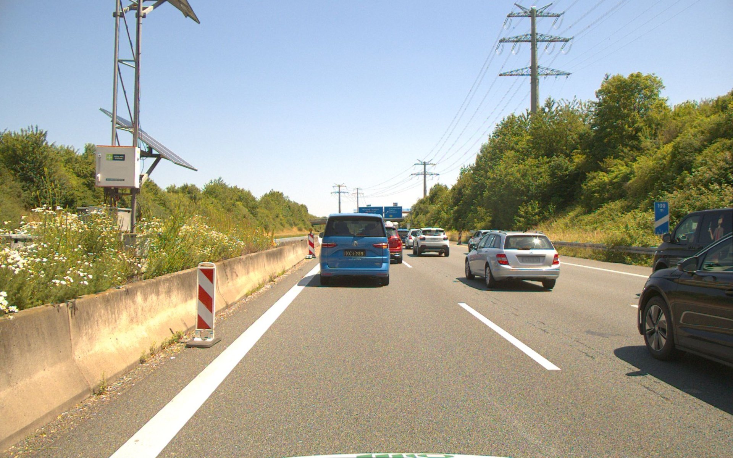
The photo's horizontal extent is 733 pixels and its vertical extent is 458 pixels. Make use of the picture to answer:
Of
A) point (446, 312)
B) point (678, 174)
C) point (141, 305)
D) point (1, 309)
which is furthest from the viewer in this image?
point (678, 174)

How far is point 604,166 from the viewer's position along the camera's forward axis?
164 feet

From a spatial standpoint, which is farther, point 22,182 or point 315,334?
point 22,182

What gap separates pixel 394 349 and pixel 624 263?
2242 centimetres

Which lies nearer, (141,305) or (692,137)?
(141,305)

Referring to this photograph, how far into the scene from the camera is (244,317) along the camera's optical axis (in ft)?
34.4

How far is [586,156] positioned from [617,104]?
17.1ft

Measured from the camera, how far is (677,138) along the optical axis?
121ft

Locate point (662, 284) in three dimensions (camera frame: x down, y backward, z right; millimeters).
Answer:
(668, -7260, 3418)

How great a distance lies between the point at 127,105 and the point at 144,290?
3.67m

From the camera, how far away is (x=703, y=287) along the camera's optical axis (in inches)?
254

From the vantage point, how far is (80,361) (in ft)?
18.3

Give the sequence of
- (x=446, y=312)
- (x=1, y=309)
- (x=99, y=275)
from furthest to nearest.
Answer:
(x=446, y=312), (x=99, y=275), (x=1, y=309)

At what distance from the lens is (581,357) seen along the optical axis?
7358 millimetres

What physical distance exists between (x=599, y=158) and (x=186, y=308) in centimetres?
4886

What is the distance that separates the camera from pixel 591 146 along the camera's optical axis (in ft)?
175

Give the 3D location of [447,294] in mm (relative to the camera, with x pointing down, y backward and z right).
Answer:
(1546, -14546, 1766)

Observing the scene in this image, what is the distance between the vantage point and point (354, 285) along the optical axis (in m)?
16.4

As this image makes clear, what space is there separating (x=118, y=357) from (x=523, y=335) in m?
5.45

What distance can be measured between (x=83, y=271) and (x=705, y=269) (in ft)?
20.1

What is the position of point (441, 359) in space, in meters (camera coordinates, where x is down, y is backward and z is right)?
(1.50, -7.26, 0.82)

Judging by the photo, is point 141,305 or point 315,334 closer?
point 141,305

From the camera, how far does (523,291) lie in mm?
15111
